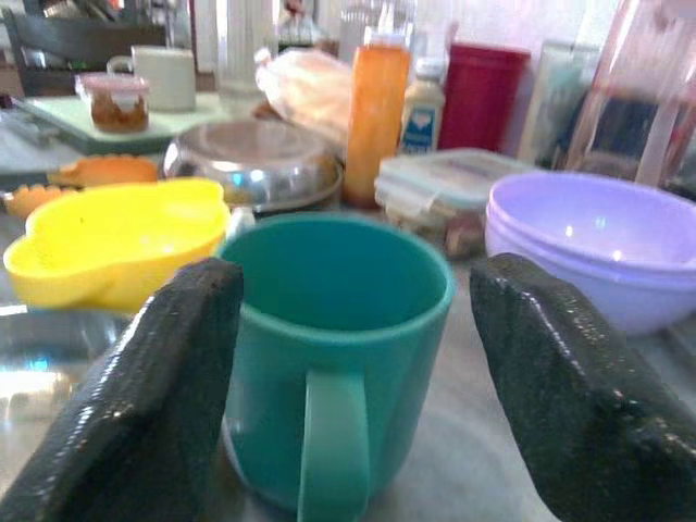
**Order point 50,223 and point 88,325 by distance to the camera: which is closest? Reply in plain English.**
Point 88,325 is nearer.

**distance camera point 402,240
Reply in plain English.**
It's 17.6 centimeters away.

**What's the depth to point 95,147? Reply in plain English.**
50.0 centimeters or so.

